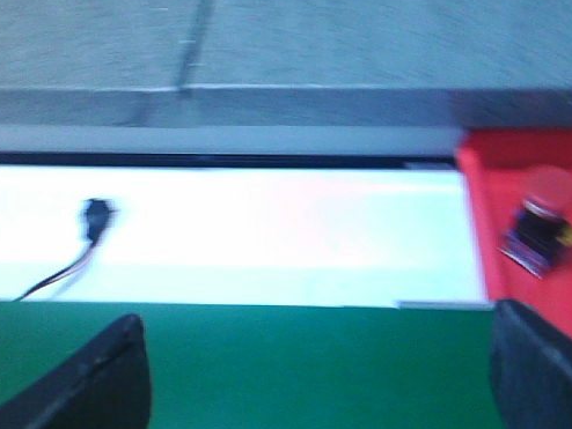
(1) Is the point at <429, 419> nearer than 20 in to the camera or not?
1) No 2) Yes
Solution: 2)
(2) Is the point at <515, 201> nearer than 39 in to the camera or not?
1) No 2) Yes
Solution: 2)
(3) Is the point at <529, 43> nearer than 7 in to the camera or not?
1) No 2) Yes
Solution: 1)
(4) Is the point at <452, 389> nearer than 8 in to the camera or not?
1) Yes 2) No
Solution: 2)
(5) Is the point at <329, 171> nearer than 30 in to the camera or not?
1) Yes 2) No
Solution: 1)
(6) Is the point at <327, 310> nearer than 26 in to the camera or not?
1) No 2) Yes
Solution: 2)
